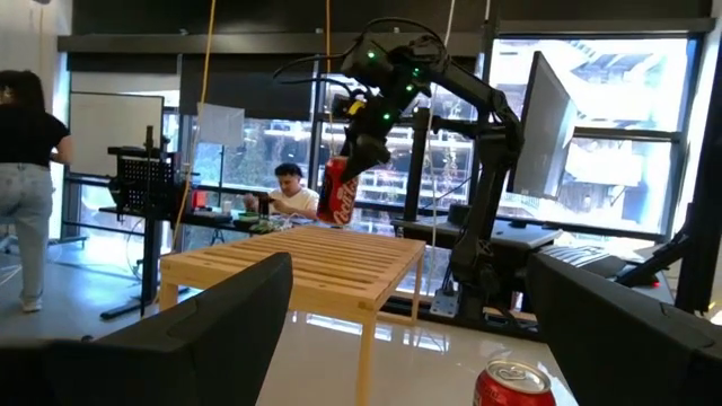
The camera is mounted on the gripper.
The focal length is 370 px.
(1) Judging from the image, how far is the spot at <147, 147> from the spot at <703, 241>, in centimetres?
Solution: Estimated: 238.9 centimetres.
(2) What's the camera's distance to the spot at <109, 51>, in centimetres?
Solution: Looks like 375.4 centimetres.
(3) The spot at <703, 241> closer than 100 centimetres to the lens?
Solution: yes
